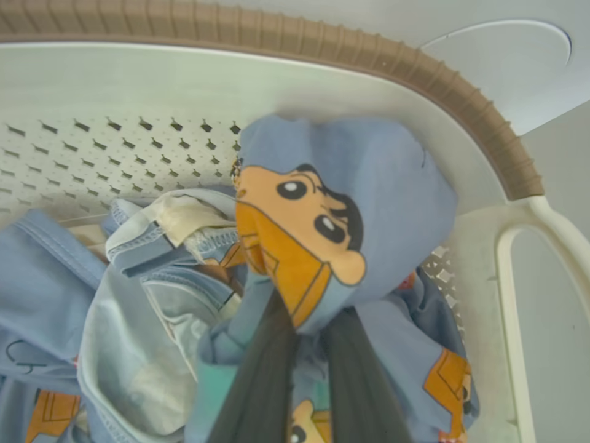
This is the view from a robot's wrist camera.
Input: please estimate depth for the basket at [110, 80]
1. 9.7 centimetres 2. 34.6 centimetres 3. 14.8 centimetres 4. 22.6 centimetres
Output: 1.
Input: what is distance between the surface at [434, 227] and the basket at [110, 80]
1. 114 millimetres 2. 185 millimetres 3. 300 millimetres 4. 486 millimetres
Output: 1.
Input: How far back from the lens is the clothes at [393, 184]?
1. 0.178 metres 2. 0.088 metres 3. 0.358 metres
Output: 2.
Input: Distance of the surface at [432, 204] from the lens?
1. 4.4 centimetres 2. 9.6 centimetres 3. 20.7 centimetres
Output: 2.
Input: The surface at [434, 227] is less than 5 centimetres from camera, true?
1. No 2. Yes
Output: 1.
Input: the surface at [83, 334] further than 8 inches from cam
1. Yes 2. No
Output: 2.
